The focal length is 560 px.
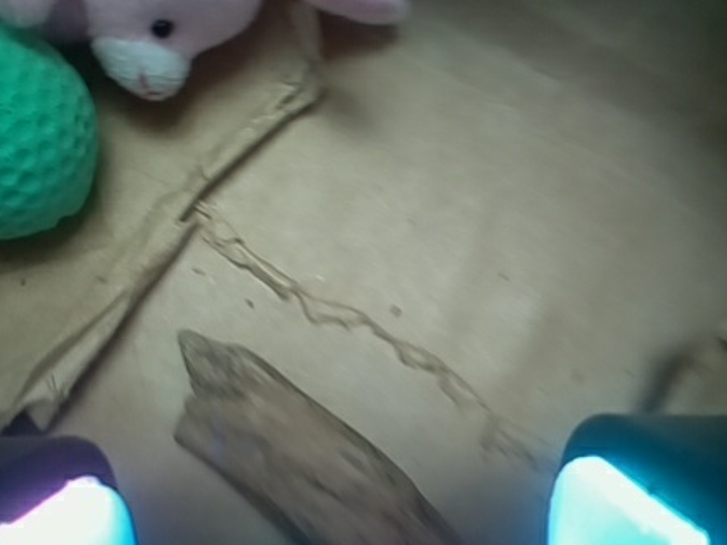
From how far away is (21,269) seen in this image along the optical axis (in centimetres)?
11.2

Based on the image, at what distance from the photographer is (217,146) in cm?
12.1

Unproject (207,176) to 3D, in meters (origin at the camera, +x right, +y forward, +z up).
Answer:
(-0.034, 0.120, 0.021)

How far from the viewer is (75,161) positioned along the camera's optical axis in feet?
0.323

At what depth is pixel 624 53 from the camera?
0.126m

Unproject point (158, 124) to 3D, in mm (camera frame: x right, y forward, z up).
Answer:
(-45, 121, 33)

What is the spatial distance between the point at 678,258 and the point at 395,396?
69 mm

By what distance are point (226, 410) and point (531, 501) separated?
6.5 centimetres

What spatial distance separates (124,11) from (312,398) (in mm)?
83

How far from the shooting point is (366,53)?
0.129 metres

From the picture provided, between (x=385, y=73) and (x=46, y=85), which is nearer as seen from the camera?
(x=46, y=85)

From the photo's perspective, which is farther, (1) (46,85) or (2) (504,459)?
(2) (504,459)

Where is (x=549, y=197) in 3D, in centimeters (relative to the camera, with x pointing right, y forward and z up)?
(4.1, 12.7, 1.7)

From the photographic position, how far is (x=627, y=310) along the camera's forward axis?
124mm

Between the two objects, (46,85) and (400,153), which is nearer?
(46,85)

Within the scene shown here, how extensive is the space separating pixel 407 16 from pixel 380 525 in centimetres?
11.1

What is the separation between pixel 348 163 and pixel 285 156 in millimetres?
14

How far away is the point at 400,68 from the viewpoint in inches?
5.07

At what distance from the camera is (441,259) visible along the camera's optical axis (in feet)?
0.407

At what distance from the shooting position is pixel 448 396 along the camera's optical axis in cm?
11.9
